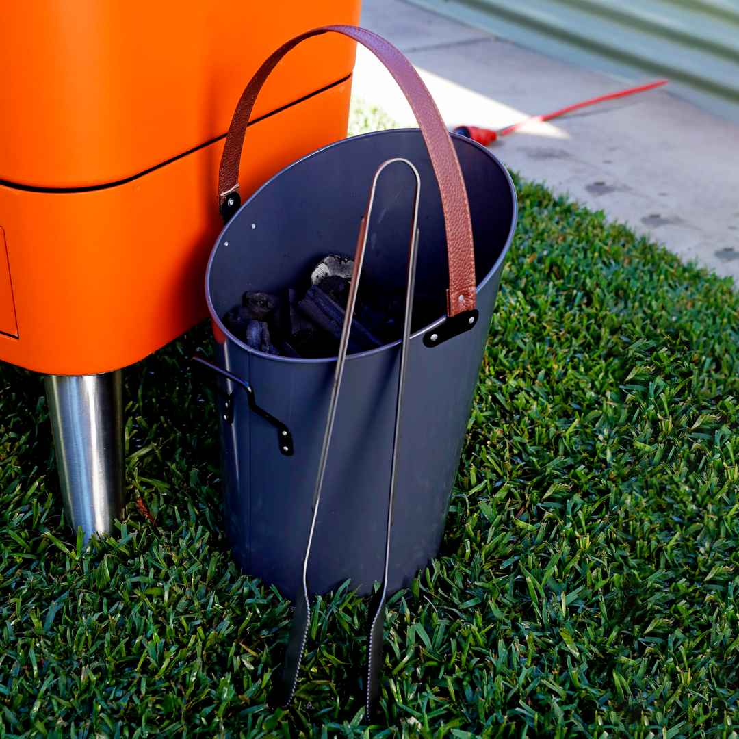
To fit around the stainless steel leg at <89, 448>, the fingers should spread 6.5 centimeters.
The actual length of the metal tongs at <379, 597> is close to 47.5 centimeters.
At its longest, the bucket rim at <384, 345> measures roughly 27.4 centimeters.
